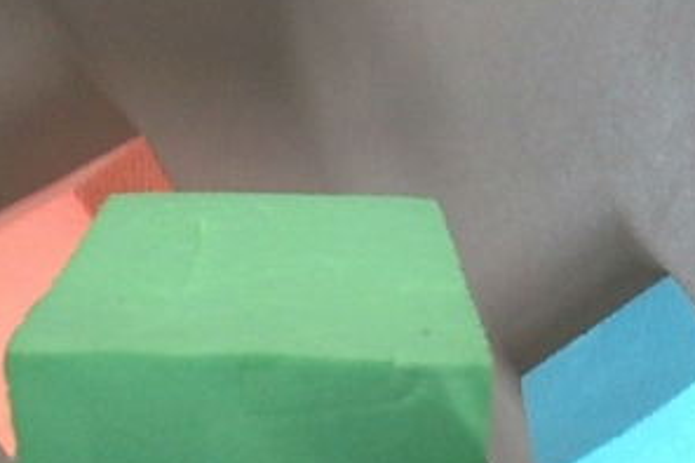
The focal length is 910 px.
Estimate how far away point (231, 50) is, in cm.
27.8
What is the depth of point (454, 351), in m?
0.109
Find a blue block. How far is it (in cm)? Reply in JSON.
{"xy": [670, 459], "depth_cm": 23.3}
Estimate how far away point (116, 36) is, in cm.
28.1
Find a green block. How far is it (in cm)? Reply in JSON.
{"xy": [252, 372], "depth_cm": 10.7}
